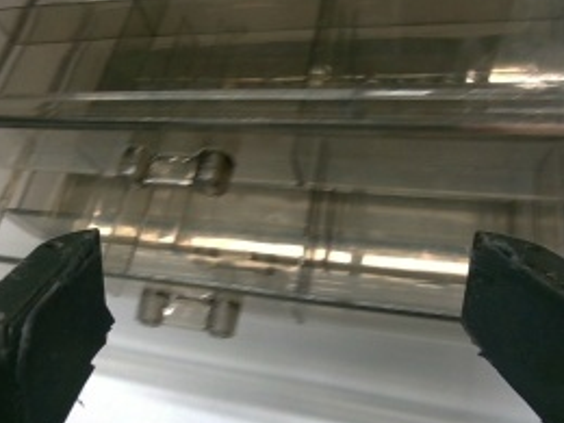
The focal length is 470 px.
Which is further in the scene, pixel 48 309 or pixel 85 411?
pixel 85 411

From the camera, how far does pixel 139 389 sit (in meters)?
0.20

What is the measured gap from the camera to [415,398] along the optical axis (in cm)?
17.6

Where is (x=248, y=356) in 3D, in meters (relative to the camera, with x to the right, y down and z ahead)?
(-0.014, 0.060, 0.194)

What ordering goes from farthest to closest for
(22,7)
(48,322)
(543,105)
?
(22,7) > (543,105) > (48,322)

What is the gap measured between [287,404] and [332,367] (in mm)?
23

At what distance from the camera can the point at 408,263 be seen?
0.19m

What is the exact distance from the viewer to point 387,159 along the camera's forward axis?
12.3cm

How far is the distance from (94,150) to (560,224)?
0.454ft

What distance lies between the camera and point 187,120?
0.12 meters

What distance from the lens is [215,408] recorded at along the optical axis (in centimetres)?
18.6

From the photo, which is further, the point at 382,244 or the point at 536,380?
the point at 382,244

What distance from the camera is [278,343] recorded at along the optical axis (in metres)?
0.19

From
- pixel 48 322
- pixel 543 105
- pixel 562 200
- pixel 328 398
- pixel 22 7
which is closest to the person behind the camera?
pixel 48 322

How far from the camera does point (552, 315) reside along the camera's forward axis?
0.08 meters

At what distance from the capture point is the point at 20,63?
204mm

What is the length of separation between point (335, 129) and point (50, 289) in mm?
73

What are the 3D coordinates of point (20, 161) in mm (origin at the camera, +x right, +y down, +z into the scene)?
(-93, -18, 161)

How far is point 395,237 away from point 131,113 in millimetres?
118

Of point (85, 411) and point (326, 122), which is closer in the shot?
point (326, 122)

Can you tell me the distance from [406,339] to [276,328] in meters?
0.05

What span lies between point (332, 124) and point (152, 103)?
1.97 inches

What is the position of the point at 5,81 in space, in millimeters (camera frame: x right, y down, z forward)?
(-121, -57, 197)
